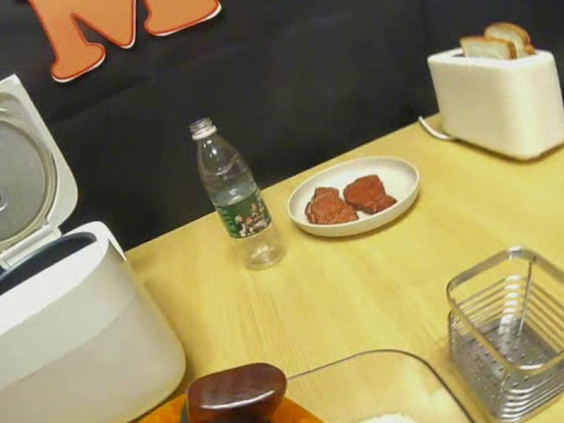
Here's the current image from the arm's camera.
[INFO] the spot at (x=67, y=170) compared to the spot at (x=315, y=33), nearer: the spot at (x=67, y=170)
[INFO] range to the spot at (x=51, y=301): 24 centimeters
[INFO] the spot at (x=61, y=23) camera distance: 59 centimeters
[INFO] the spot at (x=179, y=240) depth (from camera): 70 centimeters
[INFO] the spot at (x=126, y=93) depth (from camera): 69 centimeters
[INFO] the spot at (x=239, y=87) depth from viewpoint: 73 centimeters
[INFO] Distance (the spot at (x=315, y=33), the spot at (x=126, y=93)): 40 centimeters
